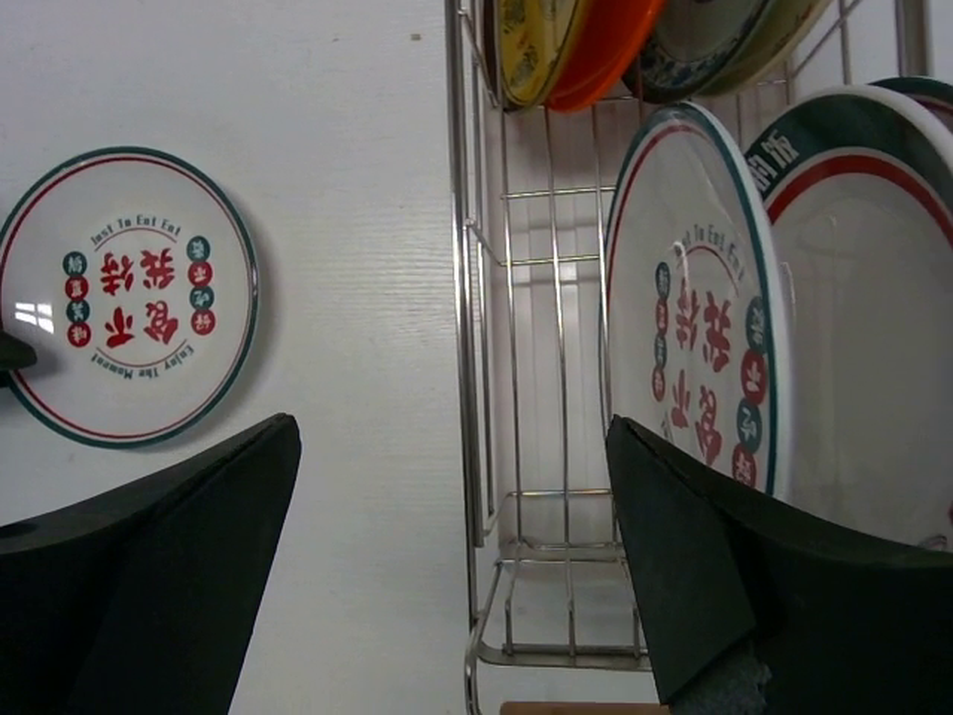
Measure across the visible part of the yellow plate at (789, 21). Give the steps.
Physical span ≈ 1.7 cm
Edges: (752, 36), (782, 60)
Span in pixels = √((782 − 752)² + (60 − 36)²) = 38 px
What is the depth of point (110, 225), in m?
0.384
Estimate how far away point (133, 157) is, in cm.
38.1
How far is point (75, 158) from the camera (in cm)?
38.3
